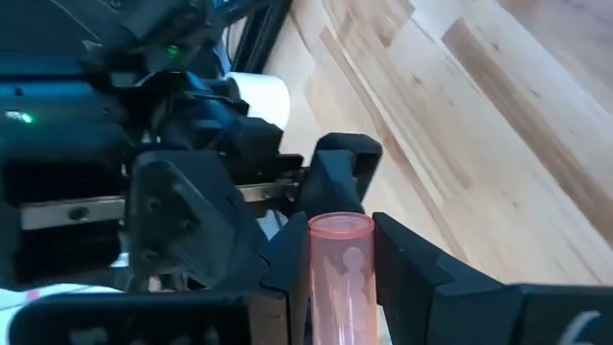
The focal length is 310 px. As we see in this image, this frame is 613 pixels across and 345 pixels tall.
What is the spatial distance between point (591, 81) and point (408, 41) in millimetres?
142

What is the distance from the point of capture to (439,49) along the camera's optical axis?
257 mm

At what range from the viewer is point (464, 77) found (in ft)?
0.795

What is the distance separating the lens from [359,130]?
0.343 metres

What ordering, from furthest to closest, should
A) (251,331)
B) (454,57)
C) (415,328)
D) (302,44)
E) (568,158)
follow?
(302,44)
(454,57)
(568,158)
(415,328)
(251,331)

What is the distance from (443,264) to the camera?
0.224 feet

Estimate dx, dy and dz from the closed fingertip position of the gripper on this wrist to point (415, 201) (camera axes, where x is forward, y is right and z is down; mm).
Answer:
(184, 86, 9)

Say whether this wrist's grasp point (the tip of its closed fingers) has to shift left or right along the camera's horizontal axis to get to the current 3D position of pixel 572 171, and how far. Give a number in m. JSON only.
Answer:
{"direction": "right", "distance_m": 0.152}

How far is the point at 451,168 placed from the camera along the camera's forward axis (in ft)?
0.852

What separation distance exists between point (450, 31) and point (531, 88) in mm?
79

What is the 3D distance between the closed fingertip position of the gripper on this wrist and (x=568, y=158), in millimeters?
175

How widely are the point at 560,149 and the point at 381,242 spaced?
180 millimetres

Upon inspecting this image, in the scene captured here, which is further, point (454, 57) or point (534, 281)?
point (454, 57)

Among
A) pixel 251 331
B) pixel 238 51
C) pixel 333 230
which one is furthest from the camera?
pixel 238 51

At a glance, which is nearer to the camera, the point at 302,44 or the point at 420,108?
the point at 420,108

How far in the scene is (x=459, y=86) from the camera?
246mm

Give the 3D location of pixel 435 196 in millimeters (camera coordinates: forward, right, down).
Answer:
(275, 108, 21)

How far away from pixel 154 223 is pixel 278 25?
40.9 centimetres

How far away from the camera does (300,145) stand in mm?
442

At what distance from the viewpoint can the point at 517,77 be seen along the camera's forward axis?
0.694 ft

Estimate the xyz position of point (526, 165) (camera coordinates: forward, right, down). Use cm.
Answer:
(21.3, 14.8, -0.5)

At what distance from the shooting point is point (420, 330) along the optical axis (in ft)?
0.215

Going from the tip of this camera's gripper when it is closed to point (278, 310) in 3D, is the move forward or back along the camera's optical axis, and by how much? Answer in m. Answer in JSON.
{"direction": "back", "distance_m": 0.056}

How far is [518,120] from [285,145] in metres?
0.317

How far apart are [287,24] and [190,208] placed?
39.5 centimetres

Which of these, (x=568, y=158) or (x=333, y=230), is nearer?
(x=333, y=230)

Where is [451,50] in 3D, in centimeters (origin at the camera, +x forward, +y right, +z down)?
(24.8, 11.2, -9.9)
